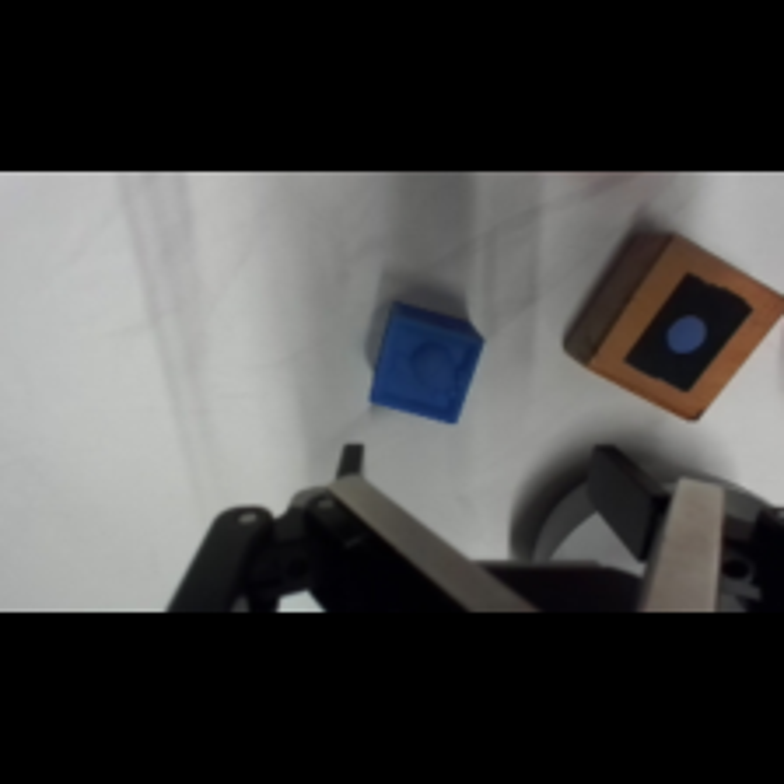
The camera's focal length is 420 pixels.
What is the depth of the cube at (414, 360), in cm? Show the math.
Real size ≈ 5.5 cm
Opposite edges: (378, 351), (469, 375)
Size in pixels = √((469 − 378)² + (375 − 351)²) = 94 px
Depth = focal length × real size ÷ size in pixels = 420 × 5.5 ÷ 94 = 24.6 cm
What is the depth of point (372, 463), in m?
0.324
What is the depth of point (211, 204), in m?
0.266
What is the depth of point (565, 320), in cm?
28.7
